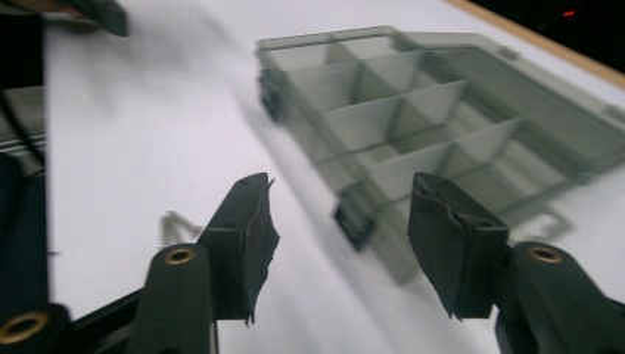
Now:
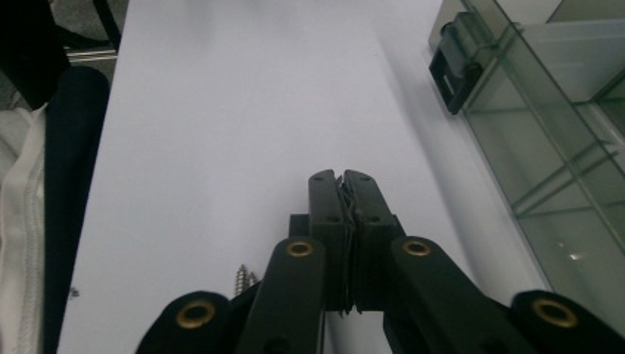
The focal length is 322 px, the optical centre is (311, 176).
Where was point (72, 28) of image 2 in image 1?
out of view
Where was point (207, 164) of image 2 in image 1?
[130, 174]
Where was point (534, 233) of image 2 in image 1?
[319, 167]
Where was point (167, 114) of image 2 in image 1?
[96, 153]
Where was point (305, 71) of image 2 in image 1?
[186, 116]
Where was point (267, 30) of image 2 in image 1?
[157, 96]
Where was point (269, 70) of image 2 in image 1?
[162, 118]
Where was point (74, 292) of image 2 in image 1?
[54, 254]
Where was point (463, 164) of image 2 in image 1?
[286, 147]
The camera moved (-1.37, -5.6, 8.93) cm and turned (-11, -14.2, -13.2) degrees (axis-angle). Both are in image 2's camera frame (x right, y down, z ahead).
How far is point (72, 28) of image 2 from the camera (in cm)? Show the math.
Match in image 1: out of view, so can't triangulate
Depth by eye ≈ 109.5 cm
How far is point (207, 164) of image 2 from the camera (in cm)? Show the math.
Match in image 1: (130, 174)
Lens distortion: small
With the camera's turn undone = (130, 174) rotated by (11, 14.2, 13.2) degrees = (231, 85)
Parallax in y = 85 − 164 = -79 px
Pixels from centre = 85 − 176 = -91 px
Depth = (focal length × move down − pixels from centre × move ahead) ÷ parallax = (322 × (-5.6) − (-91) × 8.93) ÷ (-79) = (-1803.2 − (-812.63)) ÷ (-79) = -990.57 ÷ (-79) = 12.5 cm
